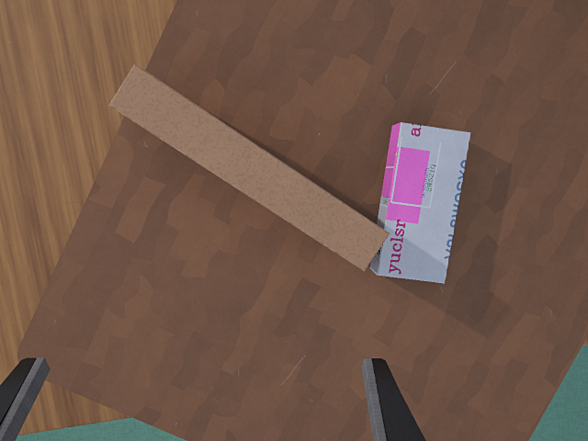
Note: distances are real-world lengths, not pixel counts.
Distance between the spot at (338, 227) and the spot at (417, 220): 6.9 centimetres
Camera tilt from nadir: 7°
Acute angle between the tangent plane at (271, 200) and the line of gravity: 90°
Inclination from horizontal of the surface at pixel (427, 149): 0°
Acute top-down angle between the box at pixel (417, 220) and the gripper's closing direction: 83°
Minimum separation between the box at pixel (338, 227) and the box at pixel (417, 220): 0.6 centimetres
